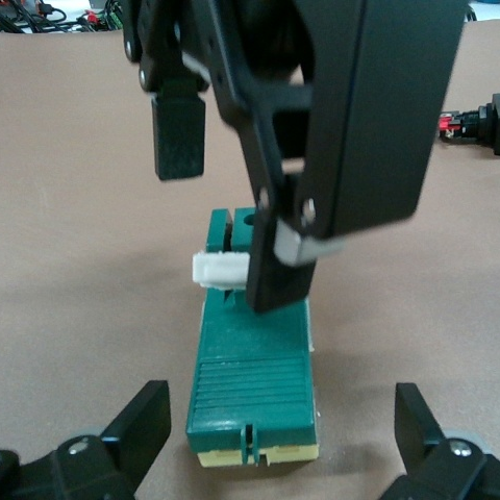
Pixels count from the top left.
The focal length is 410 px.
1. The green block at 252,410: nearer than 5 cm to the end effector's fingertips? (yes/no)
Yes.
